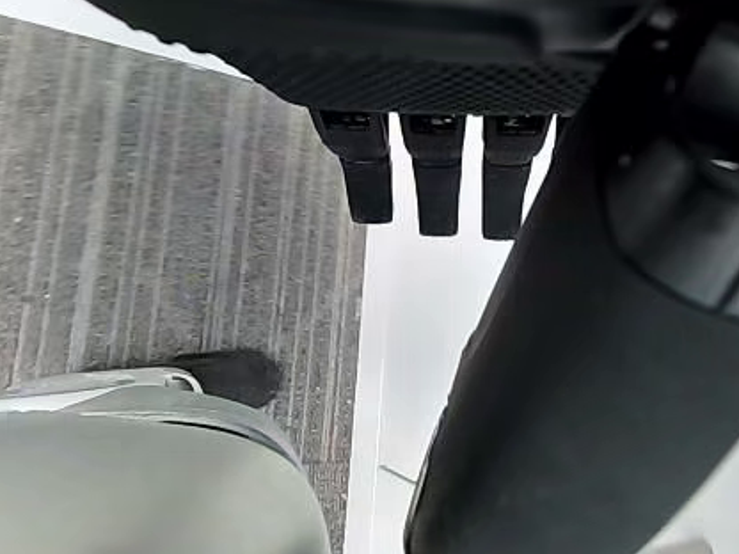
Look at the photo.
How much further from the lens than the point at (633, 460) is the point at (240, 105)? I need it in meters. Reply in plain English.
Behind the point at (633, 460), at a greater camera distance, sits the point at (240, 105), by 0.608 m.

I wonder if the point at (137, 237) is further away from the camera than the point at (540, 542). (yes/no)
yes

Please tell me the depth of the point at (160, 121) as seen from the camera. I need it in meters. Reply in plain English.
The depth of the point at (160, 121) is 0.641 m.

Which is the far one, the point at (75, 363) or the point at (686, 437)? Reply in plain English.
Of the pair the point at (75, 363) and the point at (686, 437), the one farther out is the point at (75, 363).

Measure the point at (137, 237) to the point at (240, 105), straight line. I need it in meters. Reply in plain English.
As the crow flies, the point at (137, 237) to the point at (240, 105) is 0.190 m.

